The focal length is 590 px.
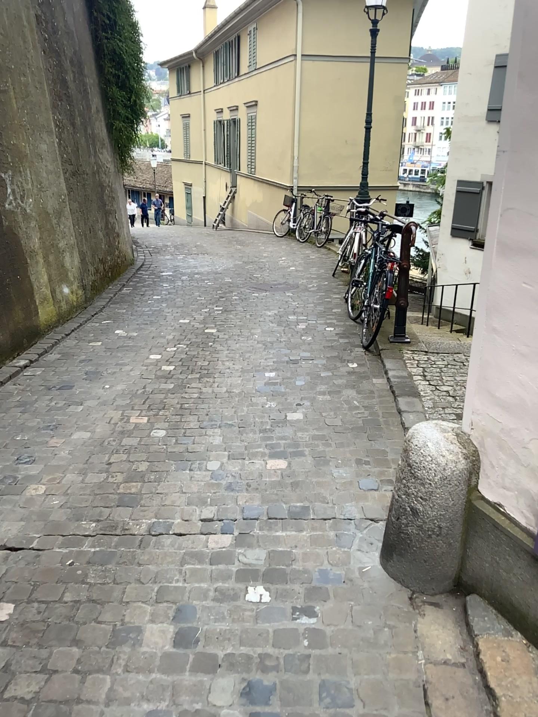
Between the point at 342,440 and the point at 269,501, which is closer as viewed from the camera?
the point at 269,501

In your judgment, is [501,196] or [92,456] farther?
[92,456]

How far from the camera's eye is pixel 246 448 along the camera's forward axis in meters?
3.14

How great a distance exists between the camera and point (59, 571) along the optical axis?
2.19m

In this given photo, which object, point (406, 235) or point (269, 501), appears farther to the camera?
point (406, 235)

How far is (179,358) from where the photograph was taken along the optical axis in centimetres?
470

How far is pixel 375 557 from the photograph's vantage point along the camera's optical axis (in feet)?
7.32

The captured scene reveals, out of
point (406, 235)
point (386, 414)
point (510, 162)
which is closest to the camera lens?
point (510, 162)

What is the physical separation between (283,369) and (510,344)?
8.86 feet

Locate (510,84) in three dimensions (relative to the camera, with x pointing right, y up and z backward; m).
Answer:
(0.67, 0.74, -1.65)

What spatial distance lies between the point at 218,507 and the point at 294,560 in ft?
1.61

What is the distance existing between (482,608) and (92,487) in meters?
1.73

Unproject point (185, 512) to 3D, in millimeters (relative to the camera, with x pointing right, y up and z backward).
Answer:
(-356, -696, -2553)

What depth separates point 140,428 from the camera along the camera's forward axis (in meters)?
3.42

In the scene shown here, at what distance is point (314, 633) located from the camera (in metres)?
1.89

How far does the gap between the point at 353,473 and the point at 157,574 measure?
1.08 metres

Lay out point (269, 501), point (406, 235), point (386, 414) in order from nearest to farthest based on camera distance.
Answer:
1. point (269, 501)
2. point (386, 414)
3. point (406, 235)

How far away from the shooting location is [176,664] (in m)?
1.78

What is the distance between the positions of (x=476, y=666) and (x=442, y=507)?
47cm

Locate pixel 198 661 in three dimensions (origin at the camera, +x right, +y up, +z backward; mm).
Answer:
(-207, -933, -1787)

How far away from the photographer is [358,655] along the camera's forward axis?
1796mm

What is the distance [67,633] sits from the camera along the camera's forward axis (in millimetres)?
1902

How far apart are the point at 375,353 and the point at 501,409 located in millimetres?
2834
